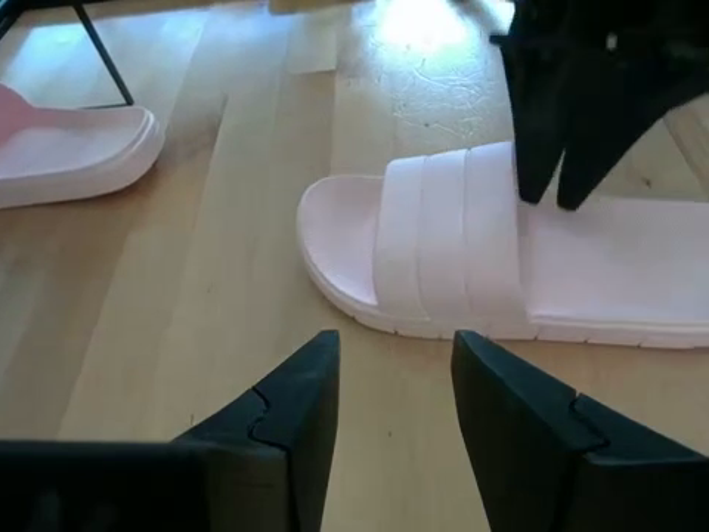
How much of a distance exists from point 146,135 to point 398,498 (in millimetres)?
311

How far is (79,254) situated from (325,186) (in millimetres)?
184

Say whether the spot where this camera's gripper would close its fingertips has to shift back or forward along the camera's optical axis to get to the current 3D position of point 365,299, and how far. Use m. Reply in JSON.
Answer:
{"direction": "forward", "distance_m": 0.152}

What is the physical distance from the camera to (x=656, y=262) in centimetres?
25.6

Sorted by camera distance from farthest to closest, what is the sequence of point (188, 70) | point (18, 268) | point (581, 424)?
point (188, 70), point (18, 268), point (581, 424)

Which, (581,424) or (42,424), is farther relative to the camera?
(42,424)

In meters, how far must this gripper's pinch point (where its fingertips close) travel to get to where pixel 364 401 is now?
0.15

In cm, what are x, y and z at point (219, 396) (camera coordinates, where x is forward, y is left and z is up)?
(25.8, 7.4, -7.1)

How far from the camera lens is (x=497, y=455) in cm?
8.1

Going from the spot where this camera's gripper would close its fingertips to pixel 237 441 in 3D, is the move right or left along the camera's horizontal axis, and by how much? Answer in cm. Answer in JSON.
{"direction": "left", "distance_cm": 2.2}

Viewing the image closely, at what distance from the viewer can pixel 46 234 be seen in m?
0.35

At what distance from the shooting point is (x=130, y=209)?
0.35 m

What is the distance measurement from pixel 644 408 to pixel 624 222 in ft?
0.33

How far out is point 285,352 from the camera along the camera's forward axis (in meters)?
0.27

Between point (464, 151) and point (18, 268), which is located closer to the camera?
point (464, 151)

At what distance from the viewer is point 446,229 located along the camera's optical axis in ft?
0.79

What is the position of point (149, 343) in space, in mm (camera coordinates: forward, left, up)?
(282, 123, -46)

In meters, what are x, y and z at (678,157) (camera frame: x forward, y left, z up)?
(0.328, -0.220, 0.074)

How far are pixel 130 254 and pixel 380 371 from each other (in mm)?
194

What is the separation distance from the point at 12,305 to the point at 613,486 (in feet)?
1.19

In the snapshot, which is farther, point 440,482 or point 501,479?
point 440,482

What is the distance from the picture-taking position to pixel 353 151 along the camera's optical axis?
1.202 feet

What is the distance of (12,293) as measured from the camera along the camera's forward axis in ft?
1.04

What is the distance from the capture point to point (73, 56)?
504mm

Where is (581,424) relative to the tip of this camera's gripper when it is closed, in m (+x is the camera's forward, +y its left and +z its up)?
(-0.044, -0.023, -0.001)

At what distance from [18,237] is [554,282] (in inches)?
14.59

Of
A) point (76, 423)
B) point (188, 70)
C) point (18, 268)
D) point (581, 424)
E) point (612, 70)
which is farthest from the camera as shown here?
point (188, 70)
